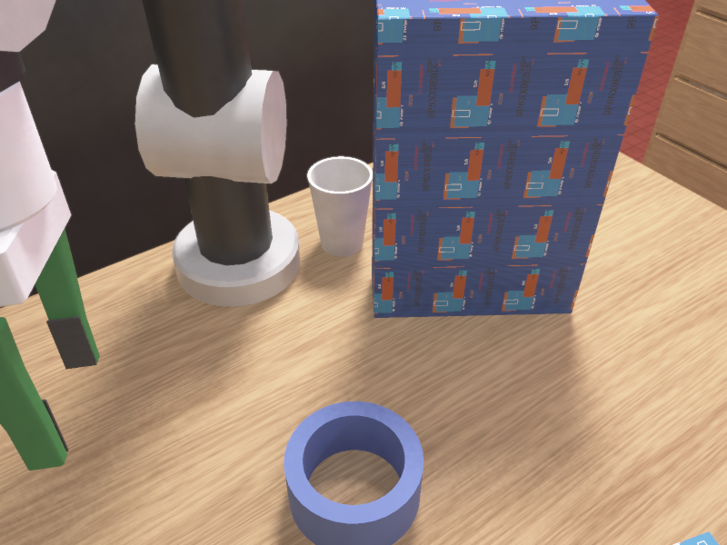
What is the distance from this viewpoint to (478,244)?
2.019 feet

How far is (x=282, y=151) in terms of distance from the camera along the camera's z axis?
651 millimetres

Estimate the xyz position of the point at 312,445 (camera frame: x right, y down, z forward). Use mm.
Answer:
(-40, 134, 526)

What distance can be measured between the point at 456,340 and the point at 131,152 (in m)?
0.520

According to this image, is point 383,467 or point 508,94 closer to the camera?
point 508,94

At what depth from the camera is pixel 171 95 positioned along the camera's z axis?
56.6 cm

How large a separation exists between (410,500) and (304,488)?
0.248ft

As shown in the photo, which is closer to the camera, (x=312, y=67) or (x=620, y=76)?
(x=620, y=76)

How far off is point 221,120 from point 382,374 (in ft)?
0.872

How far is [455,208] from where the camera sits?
587mm

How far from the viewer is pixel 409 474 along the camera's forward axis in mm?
493

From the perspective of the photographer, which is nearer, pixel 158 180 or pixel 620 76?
pixel 620 76

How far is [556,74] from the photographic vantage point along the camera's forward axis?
506mm

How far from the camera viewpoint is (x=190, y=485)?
21.24 inches

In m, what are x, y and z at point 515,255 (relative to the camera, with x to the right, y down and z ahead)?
(0.140, -0.016, 0.626)

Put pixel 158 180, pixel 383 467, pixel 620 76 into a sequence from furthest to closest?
pixel 158 180 → pixel 383 467 → pixel 620 76

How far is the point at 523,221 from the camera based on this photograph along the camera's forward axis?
23.58 inches

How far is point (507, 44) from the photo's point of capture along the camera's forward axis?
490 millimetres

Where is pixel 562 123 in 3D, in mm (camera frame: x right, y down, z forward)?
(157, -118, 534)

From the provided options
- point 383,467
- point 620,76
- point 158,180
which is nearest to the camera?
point 620,76

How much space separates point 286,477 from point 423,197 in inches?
9.97

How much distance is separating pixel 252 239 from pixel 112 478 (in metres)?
0.252

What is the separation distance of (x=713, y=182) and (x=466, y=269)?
1.102 m
